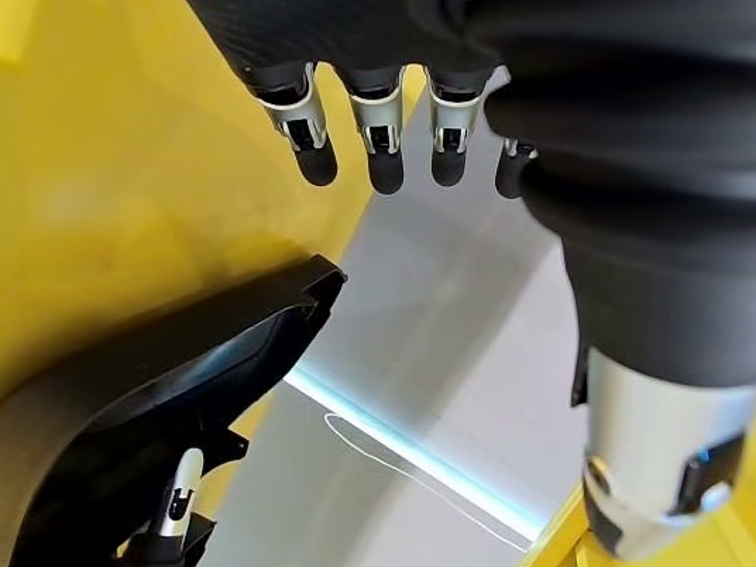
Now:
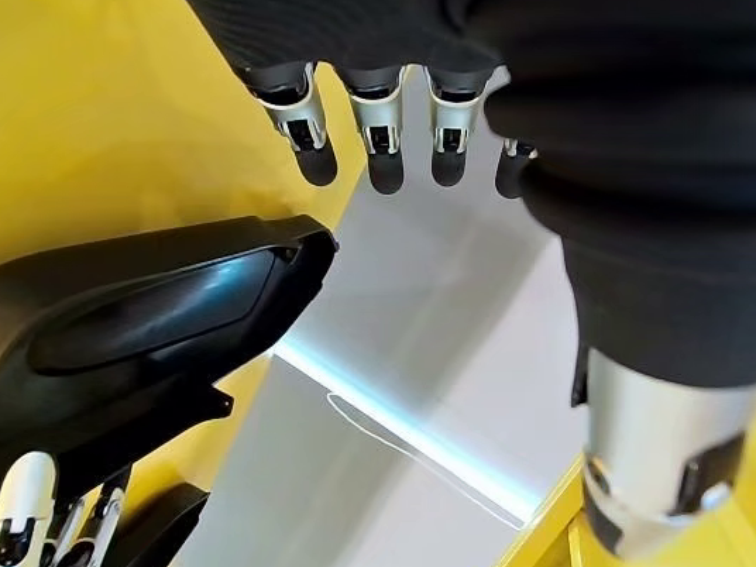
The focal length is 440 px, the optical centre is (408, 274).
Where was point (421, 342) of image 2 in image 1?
[418, 361]
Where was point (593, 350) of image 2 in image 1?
on the gripper
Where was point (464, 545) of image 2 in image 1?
[462, 560]
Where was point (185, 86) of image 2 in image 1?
[219, 155]
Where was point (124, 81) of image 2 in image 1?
[168, 158]
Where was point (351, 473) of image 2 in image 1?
[350, 492]
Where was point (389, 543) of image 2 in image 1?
[389, 561]
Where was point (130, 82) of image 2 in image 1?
[173, 158]
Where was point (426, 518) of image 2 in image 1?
[425, 535]
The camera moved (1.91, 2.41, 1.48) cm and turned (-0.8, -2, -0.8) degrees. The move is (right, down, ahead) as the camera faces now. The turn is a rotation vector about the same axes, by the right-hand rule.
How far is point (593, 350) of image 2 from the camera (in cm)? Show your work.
Match in image 1: it moves with the camera, so can't triangulate
Estimated depth: about 7.0 cm
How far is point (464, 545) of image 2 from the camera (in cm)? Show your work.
Match in image 1: (462, 560)
Lens distortion: small
Corrected for the turn = (462, 560) rotated by (0.8, 2, 0.8) degrees = (473, 553)
Disparity in x = 473 - 464 = 9 px, too small to triangulate
Estimated depth: about 77.3 cm
